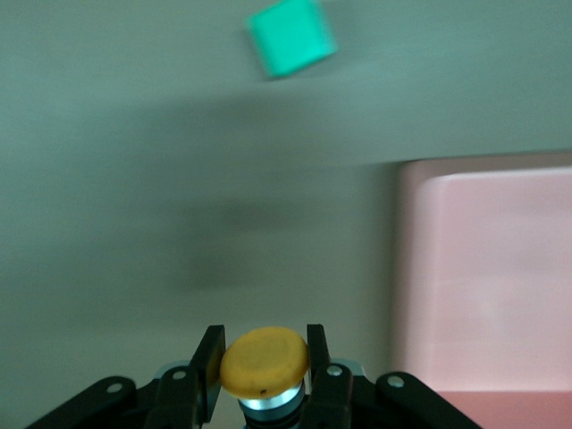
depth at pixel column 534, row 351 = 41.5 cm
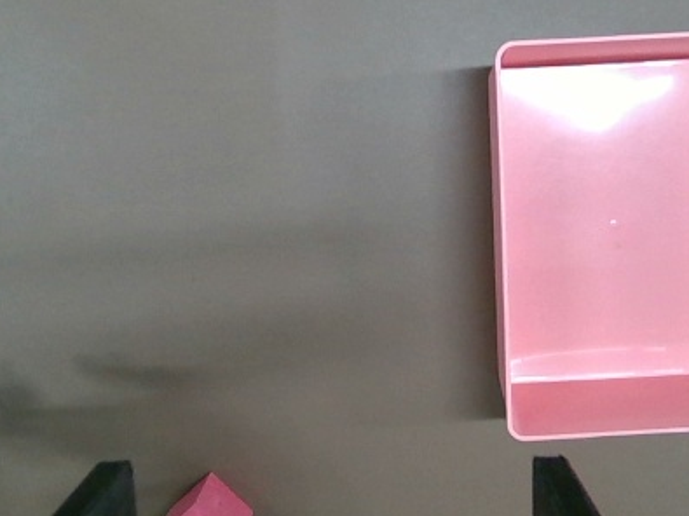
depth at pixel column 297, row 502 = 69.1 cm
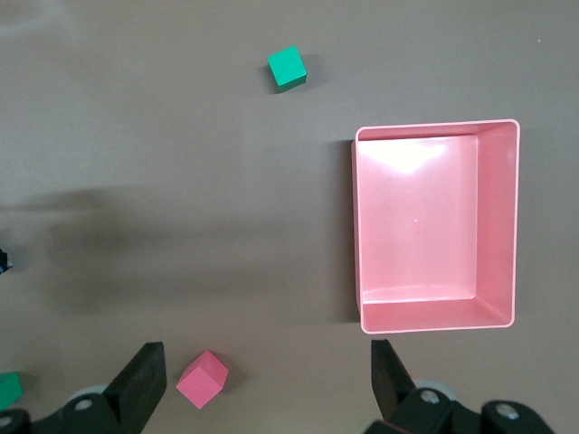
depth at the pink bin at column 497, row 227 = 58.2 cm
